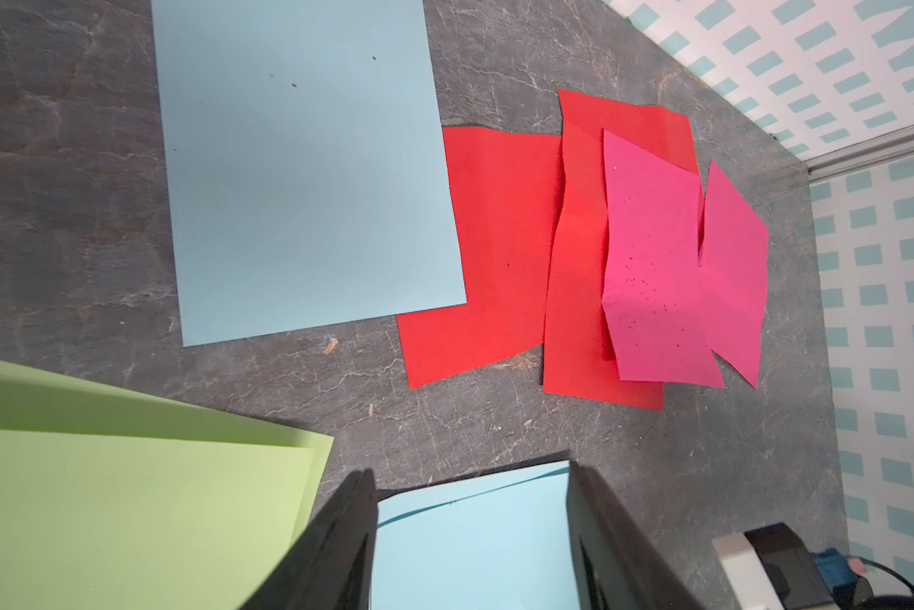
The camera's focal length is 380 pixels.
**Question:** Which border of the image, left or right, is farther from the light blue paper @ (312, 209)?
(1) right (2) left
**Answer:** 1

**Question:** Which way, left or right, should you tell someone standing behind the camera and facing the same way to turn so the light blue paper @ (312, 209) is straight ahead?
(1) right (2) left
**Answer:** 2

